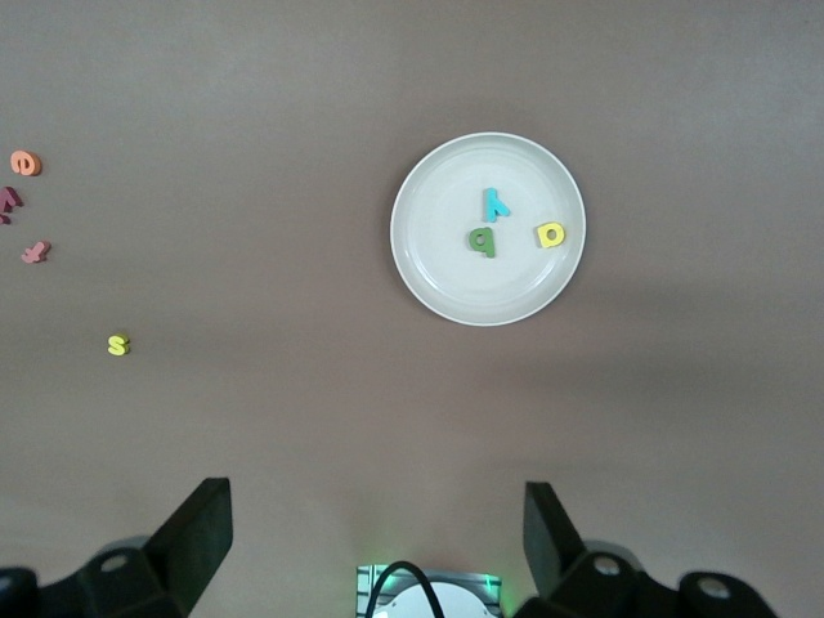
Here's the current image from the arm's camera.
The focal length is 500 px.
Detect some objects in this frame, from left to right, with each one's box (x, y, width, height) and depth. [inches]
1. white plate: [390, 133, 196, 193], 20.6 in
2. green letter: [469, 227, 27, 31], 20.8 in

